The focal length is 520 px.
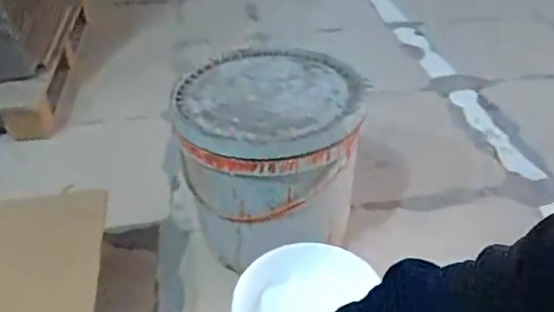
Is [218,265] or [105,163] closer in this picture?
[218,265]

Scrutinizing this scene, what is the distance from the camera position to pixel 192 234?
1054mm

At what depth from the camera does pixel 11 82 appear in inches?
52.12

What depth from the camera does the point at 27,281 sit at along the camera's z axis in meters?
0.860

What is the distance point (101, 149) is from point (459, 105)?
39.35 inches

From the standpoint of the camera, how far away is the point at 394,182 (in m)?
1.138

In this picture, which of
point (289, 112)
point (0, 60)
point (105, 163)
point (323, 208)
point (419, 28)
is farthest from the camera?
point (419, 28)

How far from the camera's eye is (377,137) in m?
1.301

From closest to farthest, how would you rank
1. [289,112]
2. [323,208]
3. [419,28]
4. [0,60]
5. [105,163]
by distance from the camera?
1. [289,112]
2. [323,208]
3. [0,60]
4. [105,163]
5. [419,28]

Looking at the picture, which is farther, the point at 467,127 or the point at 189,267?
the point at 467,127

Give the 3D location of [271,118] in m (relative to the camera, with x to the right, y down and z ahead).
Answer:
(-0.009, -0.060, 0.827)

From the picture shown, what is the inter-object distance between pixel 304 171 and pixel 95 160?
832mm

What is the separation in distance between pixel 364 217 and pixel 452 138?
35.3 centimetres

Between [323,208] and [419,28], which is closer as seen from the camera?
[323,208]

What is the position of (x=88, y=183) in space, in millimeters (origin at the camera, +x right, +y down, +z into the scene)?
(-519, 76, 1425)

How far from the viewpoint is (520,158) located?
126.5cm

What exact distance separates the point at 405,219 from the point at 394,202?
4.4 centimetres

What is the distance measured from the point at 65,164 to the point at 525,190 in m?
1.155

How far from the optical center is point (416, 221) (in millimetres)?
1123

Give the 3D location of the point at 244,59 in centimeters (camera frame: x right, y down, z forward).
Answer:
(-6.1, -18.2, 97.9)

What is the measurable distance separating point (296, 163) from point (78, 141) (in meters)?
0.858

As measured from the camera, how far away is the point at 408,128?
4.164 ft

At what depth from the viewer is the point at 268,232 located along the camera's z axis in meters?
0.938
